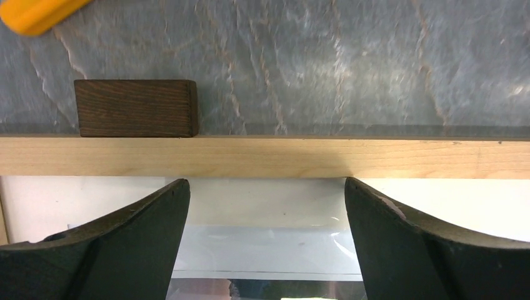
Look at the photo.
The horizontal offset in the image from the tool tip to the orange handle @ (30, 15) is 0.114 m to the left.
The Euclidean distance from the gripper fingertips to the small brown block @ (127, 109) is 0.082 m.
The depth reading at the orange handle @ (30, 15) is 0.131 m.
